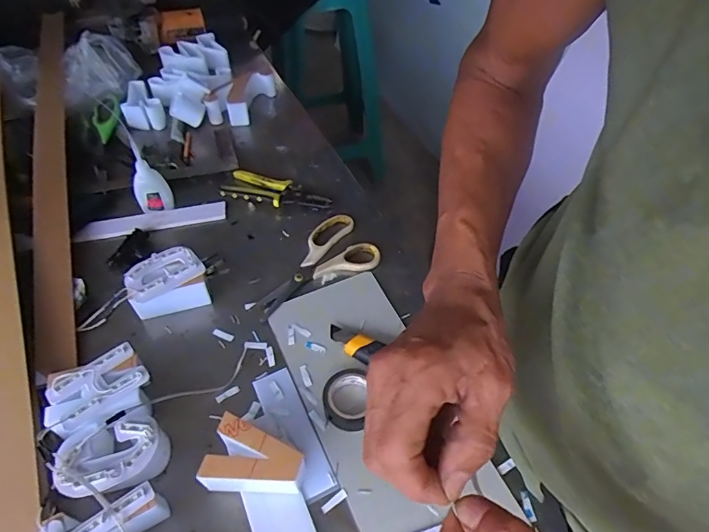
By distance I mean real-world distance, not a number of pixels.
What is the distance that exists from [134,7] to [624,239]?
97.1cm

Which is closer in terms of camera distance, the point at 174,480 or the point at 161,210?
the point at 174,480

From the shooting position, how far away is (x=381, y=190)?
5.741 ft

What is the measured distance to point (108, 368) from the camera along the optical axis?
471 millimetres

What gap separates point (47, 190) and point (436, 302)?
1.954 feet

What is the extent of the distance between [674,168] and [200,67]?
0.842 metres

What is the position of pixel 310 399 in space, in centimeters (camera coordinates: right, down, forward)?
(-4.6, 13.7, 49.0)

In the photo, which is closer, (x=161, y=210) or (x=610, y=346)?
(x=610, y=346)

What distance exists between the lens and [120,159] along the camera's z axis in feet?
2.403

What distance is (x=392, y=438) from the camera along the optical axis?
0.775ft

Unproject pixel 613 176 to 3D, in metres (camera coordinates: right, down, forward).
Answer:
(0.134, -0.046, 0.245)

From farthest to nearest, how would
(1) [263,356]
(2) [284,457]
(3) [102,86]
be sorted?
(3) [102,86] > (1) [263,356] > (2) [284,457]

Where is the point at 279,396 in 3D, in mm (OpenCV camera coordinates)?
(-78, 136, 494)

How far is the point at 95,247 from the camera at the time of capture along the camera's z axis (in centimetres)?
63.0

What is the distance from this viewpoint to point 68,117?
768 mm

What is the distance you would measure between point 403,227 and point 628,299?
5.351 feet

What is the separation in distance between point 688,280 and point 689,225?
0.076ft

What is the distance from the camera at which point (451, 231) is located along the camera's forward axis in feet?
1.102

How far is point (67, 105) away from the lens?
0.774 meters

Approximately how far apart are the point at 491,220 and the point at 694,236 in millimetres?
156

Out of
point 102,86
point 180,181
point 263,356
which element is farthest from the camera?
point 102,86

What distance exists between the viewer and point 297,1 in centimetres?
125.2

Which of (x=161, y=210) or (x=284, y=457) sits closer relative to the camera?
(x=284, y=457)
